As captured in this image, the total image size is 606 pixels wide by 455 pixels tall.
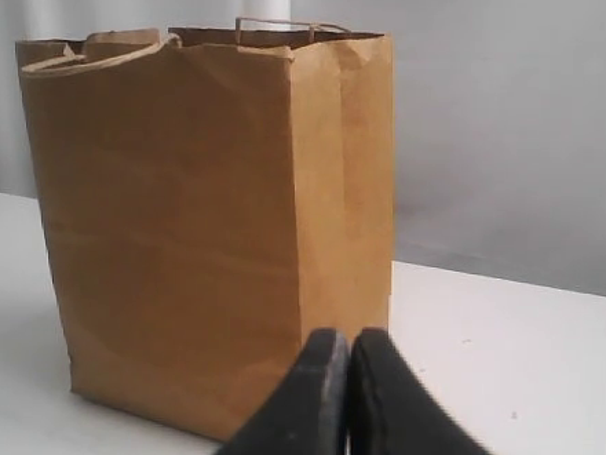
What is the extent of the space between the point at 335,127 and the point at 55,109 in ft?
0.546

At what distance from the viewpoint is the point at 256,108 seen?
34.9 centimetres

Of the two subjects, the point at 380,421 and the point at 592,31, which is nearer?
the point at 380,421

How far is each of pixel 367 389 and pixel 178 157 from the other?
30.9cm

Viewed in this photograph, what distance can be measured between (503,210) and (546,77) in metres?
0.158

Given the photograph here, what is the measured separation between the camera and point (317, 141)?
376mm

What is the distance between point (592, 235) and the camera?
2.449 ft

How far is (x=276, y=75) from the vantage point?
1.102 ft

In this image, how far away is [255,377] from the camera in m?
0.439

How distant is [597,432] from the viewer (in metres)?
0.479

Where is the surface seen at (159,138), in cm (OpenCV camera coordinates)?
(-8.1, -5.0, 38.6)

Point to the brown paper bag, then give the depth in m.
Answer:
(210, 210), 0.394 m

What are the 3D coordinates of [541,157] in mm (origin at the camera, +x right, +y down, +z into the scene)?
(267, -78, 748)

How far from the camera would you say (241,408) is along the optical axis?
1.498 feet

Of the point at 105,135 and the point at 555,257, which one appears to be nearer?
the point at 105,135

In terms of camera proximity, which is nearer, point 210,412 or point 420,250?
point 210,412

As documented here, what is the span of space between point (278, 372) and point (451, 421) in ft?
1.153

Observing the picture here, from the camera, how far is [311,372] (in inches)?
3.86
